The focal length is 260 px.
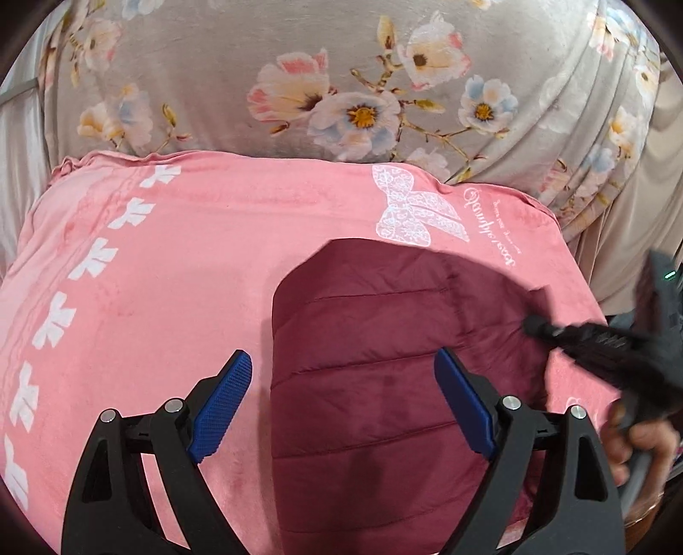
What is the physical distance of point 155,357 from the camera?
244mm

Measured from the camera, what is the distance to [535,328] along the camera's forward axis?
0.174 m

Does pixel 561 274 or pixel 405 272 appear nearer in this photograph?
pixel 405 272

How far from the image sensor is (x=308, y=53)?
1.225 ft

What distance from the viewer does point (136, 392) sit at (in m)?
0.206

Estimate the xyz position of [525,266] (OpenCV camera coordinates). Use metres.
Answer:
(0.405, -0.022, 0.474)

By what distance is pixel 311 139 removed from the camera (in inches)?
22.26

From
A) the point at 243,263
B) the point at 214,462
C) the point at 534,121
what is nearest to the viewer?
the point at 214,462

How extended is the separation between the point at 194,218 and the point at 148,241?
0.337 feet

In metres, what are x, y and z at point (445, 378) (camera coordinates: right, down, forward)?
(0.044, 0.043, 0.099)

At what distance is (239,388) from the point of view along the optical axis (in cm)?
9.6

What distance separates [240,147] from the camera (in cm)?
56.7

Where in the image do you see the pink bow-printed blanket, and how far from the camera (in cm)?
[179,273], 34.2 cm

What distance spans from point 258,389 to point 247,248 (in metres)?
0.235

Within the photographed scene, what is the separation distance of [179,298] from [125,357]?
0.116 m

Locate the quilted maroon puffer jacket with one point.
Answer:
(376, 342)

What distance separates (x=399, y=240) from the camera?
0.466 metres

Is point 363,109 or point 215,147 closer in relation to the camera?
point 363,109

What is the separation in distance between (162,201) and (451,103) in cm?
69.4
